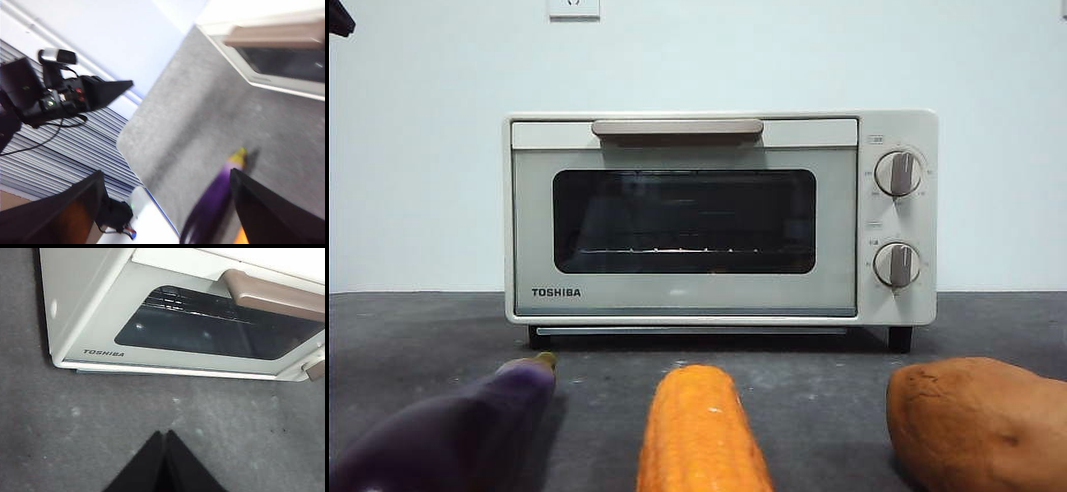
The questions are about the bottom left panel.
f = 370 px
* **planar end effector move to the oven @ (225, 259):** 4.2 centimeters right, 3.9 centimeters up
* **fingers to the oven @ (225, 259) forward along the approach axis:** 16.5 centimeters
